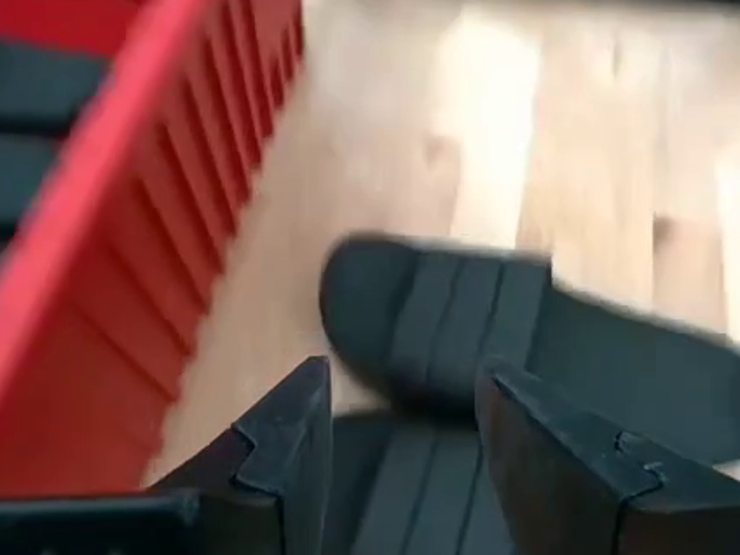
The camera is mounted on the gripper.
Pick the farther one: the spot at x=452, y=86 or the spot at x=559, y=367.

The spot at x=452, y=86

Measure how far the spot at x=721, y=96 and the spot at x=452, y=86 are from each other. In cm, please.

21.7 cm

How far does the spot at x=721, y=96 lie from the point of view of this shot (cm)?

46.3 cm

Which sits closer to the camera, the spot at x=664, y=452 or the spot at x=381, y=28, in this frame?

The spot at x=664, y=452

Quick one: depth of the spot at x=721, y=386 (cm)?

32.1 cm

